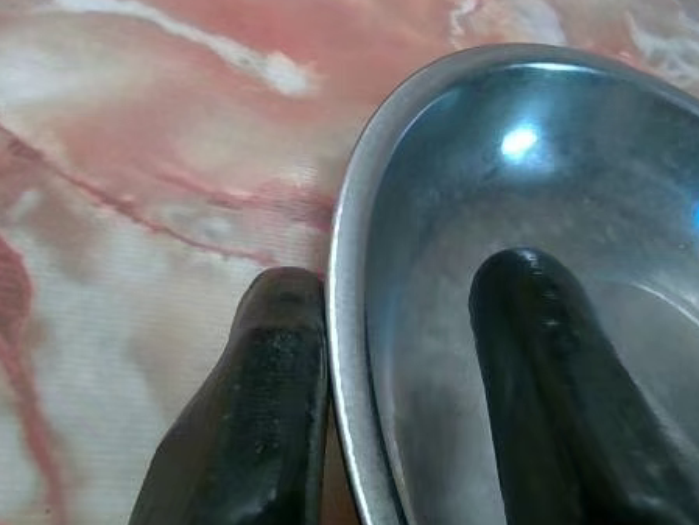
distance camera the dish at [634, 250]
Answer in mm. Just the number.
182
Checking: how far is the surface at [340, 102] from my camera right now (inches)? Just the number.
7.3
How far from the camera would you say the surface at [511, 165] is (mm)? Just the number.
172
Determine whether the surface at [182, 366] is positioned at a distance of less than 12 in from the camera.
Yep
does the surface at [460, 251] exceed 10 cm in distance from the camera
Yep
